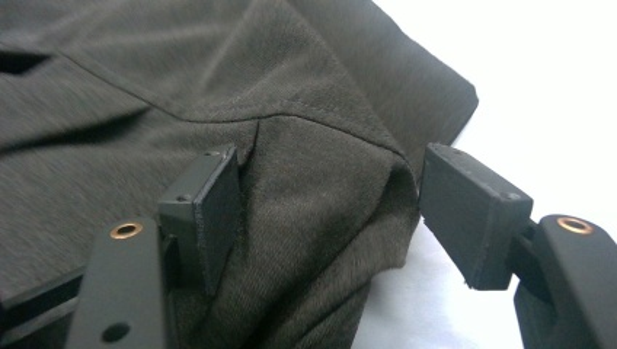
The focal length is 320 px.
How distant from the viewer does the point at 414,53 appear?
0.541 feet

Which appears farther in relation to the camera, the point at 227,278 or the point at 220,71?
the point at 220,71

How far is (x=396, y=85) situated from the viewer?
0.533ft

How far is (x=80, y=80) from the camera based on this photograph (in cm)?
18.6

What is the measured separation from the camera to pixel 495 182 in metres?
0.078

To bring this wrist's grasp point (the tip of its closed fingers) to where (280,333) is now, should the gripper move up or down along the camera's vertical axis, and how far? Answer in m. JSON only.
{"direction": "down", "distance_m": 0.045}

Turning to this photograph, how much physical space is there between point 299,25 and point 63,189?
0.139 meters

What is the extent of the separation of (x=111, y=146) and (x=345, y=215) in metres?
0.129

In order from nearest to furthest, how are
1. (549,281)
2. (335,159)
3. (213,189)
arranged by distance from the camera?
1. (549,281)
2. (213,189)
3. (335,159)

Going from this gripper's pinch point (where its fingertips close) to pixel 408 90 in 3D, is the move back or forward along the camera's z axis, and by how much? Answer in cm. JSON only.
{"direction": "forward", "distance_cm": 4.8}

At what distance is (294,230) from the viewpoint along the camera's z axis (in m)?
0.112

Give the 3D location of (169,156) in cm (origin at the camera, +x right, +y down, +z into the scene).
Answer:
(-6.8, -0.9, 15.5)

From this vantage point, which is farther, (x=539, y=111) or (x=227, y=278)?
(x=539, y=111)

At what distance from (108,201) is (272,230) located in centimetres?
8.0

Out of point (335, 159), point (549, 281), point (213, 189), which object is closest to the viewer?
point (549, 281)

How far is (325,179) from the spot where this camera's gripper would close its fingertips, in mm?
17

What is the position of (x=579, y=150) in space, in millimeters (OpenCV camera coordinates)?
(114, -10, 131)

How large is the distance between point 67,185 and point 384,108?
157 millimetres

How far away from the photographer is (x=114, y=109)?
0.175 m

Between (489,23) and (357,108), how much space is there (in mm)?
99

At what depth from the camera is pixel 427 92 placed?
157 millimetres

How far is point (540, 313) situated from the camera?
2.48 inches

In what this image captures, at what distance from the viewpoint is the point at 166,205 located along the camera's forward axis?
0.073m

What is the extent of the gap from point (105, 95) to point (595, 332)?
21.9 centimetres

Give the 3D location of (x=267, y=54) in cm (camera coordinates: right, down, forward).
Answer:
(-2.2, -6.4, 16.9)

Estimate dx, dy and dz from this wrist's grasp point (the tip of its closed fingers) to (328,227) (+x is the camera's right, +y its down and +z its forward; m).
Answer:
(-0.002, 0.013, 0.002)
